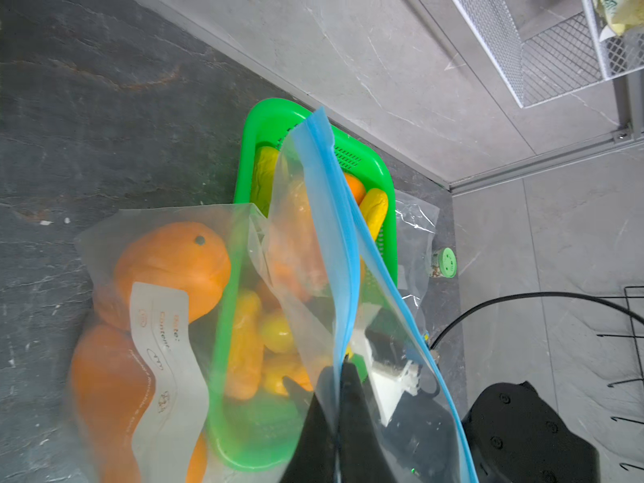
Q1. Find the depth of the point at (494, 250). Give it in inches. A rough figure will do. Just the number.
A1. 31

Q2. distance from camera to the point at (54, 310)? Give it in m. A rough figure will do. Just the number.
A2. 0.27

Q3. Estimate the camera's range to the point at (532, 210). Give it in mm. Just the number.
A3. 714

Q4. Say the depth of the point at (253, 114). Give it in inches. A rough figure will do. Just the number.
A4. 12

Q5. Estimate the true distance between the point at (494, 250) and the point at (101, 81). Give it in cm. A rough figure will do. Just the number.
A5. 92

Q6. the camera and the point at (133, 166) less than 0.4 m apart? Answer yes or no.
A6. yes

